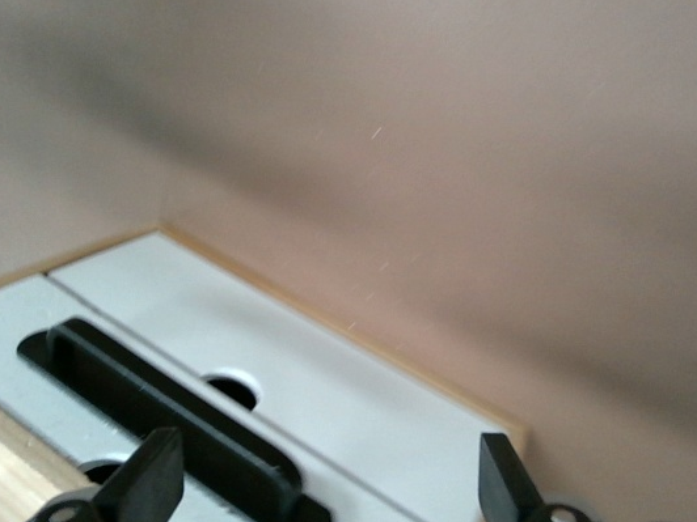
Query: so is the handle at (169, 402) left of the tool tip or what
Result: Yes.
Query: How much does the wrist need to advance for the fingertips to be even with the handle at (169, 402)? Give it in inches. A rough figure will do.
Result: 4 inches ahead.
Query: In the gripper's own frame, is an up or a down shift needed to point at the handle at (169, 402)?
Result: It's down.
